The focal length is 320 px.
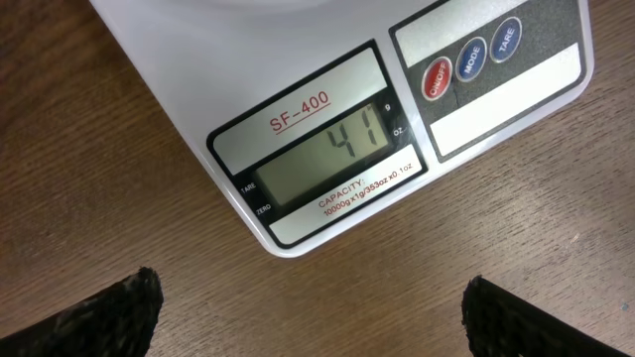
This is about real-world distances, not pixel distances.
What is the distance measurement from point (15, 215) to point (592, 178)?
264mm

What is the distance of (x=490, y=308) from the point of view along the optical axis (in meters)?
0.081

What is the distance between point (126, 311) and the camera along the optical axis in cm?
7.9

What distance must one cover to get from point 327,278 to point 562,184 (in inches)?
4.91

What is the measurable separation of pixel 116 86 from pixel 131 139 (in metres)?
0.021

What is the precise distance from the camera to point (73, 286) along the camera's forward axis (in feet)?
0.466

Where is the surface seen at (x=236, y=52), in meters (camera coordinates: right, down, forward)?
(-0.027, -0.041, 0.104)

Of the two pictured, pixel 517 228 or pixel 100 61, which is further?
pixel 517 228

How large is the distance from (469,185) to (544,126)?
44 mm

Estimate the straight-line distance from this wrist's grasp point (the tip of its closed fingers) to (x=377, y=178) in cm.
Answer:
5.3

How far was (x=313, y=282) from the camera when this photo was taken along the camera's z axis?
0.156m

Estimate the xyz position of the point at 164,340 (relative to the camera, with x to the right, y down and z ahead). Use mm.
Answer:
(-74, 78, 154)

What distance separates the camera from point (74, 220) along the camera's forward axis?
13.5 cm

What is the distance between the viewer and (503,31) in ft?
0.381

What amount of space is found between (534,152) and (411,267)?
8.0cm

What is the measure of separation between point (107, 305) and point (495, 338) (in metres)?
0.094

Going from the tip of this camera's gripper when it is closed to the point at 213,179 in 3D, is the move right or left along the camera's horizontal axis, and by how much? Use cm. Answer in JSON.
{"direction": "left", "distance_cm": 3.7}

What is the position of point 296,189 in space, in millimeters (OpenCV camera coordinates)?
(-8, 4, 124)

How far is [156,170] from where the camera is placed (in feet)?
0.440

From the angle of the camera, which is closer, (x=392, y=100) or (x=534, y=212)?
(x=392, y=100)

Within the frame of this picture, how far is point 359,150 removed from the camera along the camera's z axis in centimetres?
12.3

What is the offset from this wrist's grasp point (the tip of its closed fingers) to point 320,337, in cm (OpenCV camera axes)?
(0.2, 4.7, 6.9)

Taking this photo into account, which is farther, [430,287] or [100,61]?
[430,287]

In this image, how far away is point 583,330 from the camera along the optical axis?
184 millimetres

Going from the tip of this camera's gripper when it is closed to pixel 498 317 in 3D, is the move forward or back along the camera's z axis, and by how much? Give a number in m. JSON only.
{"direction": "back", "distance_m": 0.017}
